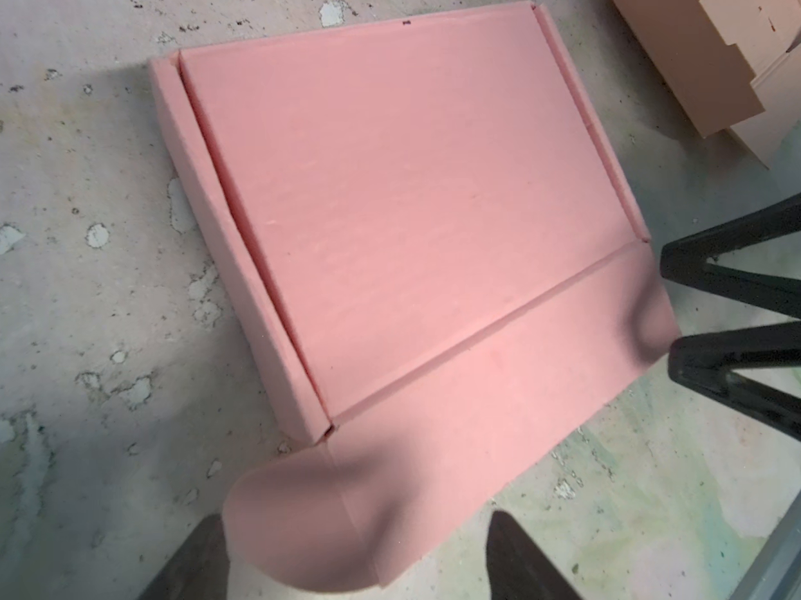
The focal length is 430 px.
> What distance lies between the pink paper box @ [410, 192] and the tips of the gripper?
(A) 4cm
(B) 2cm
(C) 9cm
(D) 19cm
(C)
